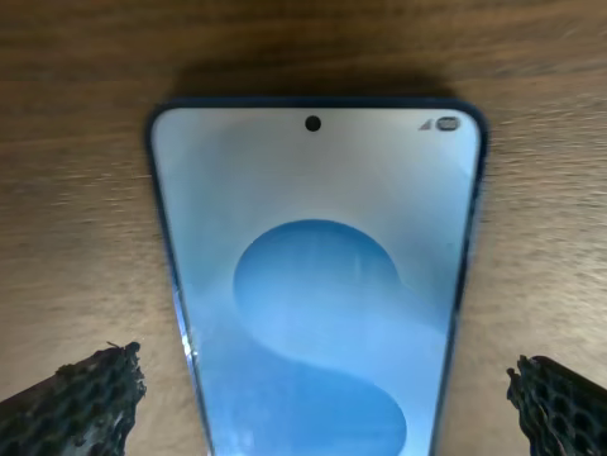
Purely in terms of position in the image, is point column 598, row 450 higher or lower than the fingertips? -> lower
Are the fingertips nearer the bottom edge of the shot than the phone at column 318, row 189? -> yes
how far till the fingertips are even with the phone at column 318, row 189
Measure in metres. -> 0.017
